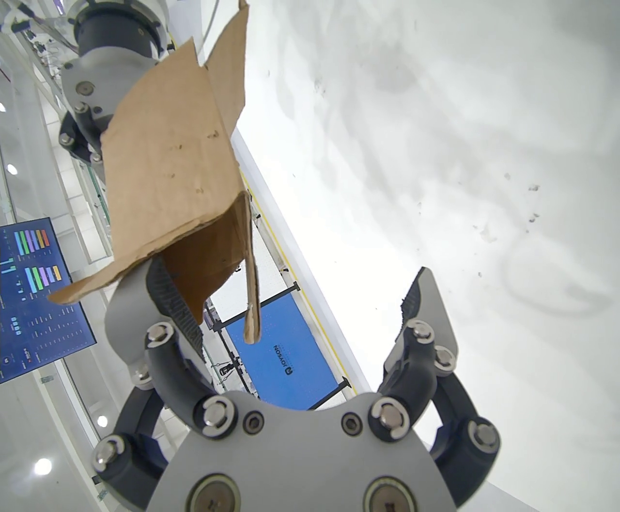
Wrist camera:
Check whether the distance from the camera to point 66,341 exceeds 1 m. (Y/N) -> Y.
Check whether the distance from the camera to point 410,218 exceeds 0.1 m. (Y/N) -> Y.
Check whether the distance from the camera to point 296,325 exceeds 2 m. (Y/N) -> Y.
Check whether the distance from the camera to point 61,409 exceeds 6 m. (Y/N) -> N.
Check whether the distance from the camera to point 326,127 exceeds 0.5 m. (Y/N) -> N.
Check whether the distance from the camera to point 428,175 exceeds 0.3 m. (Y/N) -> N.
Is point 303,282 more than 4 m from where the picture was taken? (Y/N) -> N.
